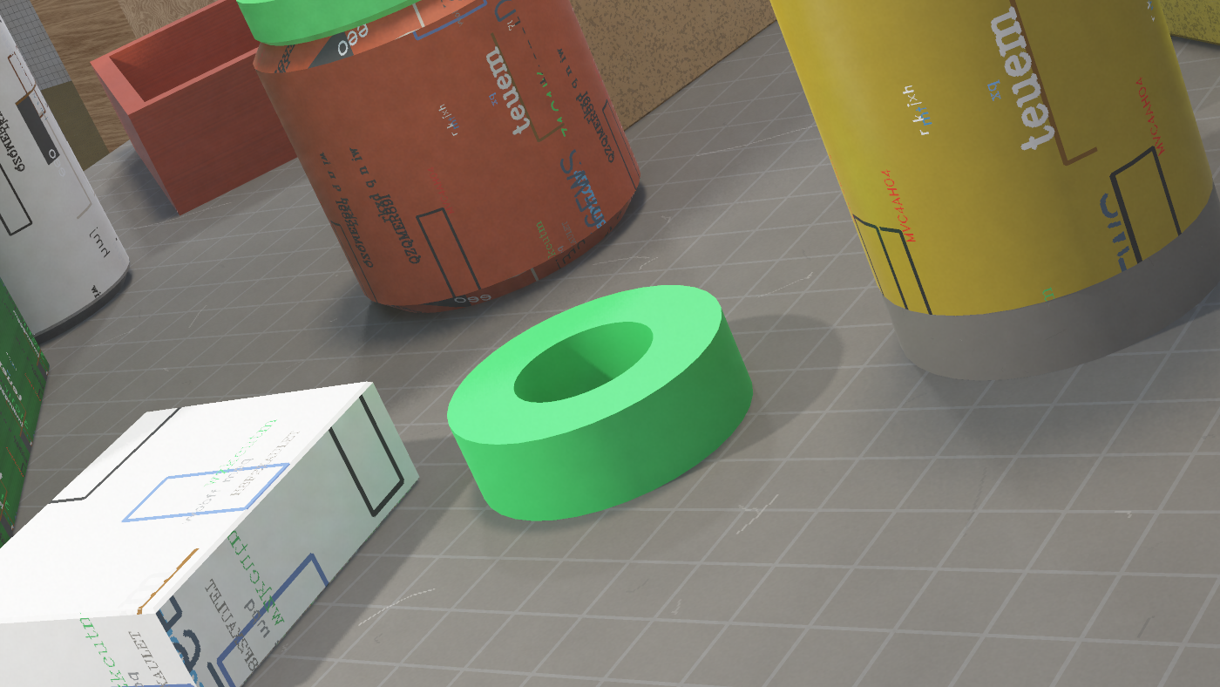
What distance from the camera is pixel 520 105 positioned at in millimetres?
541

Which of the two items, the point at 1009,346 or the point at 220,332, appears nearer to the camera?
the point at 1009,346

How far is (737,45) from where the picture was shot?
26.40 inches

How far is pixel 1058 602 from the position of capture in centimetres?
34.2

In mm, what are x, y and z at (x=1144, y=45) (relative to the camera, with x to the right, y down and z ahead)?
(99, -55, 395)

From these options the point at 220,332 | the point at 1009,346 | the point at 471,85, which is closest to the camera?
the point at 1009,346

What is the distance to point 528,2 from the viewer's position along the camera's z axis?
1.775 feet

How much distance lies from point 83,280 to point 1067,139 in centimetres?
38.5

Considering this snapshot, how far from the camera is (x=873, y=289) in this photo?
18.67 inches

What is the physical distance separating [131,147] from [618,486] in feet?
1.639

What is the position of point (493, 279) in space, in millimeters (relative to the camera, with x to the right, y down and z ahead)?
(-30, -17, 552)

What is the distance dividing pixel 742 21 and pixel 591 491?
279mm

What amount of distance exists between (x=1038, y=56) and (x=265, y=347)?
11.01 inches

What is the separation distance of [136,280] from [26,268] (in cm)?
4.3

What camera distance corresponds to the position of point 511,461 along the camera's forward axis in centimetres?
43.2

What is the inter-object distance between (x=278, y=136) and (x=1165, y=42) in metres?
0.418

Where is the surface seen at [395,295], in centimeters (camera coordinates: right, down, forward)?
(-5.7, -1.3, 56.4)

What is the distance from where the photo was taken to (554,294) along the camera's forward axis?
21.53 inches

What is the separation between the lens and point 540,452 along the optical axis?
0.428m

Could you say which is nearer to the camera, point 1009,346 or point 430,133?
point 1009,346

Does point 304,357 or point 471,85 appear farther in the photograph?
point 304,357

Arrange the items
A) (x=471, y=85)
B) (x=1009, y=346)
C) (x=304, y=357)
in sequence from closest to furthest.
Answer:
(x=1009, y=346)
(x=471, y=85)
(x=304, y=357)

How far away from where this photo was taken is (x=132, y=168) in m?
0.842
